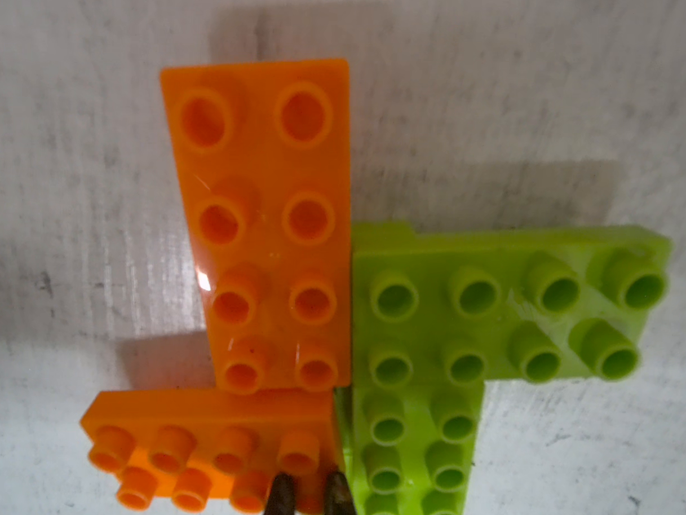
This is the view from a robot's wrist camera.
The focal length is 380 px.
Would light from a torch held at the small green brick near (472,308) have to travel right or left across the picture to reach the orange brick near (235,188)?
left
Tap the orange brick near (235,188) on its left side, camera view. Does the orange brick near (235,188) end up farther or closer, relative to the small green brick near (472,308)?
closer
